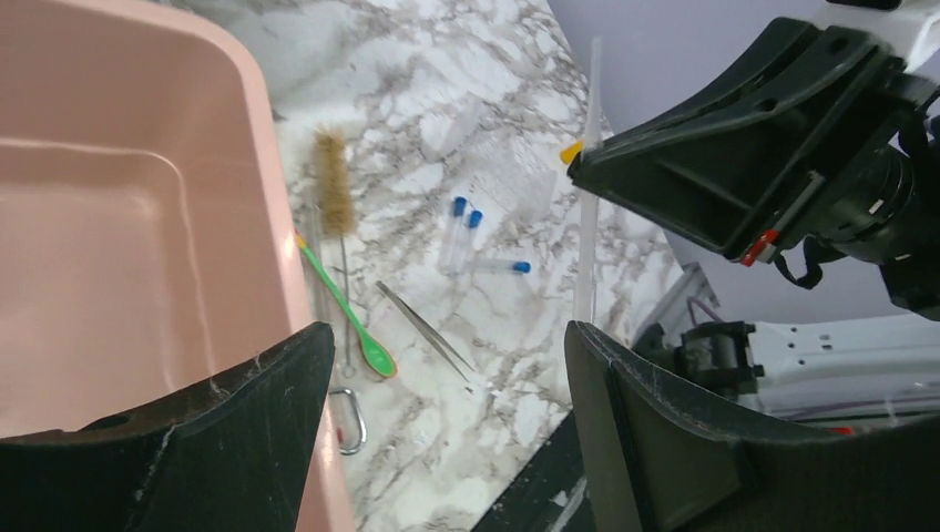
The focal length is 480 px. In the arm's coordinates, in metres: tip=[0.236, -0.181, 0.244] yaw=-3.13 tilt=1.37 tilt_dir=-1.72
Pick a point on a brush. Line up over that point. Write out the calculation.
Brush: pixel (337, 215)
Spot straight below the gripper: (238, 419)
Error right in the picture: about 0.045 m
Error up in the picture: about 0.168 m
Picture right, in the arm's axes = (cos(yaw), sin(yaw)) = (cos(-3.13), sin(-3.13)) = (-1.000, -0.012)
Picture up, in the arm's axes = (-sin(yaw), cos(yaw)) = (0.012, -1.000)
Move = error right * picture right + error up * picture up = 0.045 * (-1.000, -0.012) + 0.168 * (0.012, -1.000) = (-0.043, -0.169) m
Target = tip + move = (0.236, -0.181) + (-0.043, -0.169) = (0.193, -0.350) m
Length of the move = sqrt((-0.043)^2 + (-0.169)^2) = 0.174 m
Lined up before the move (within 0.02 m)? 0.174 >= 0.02, so no
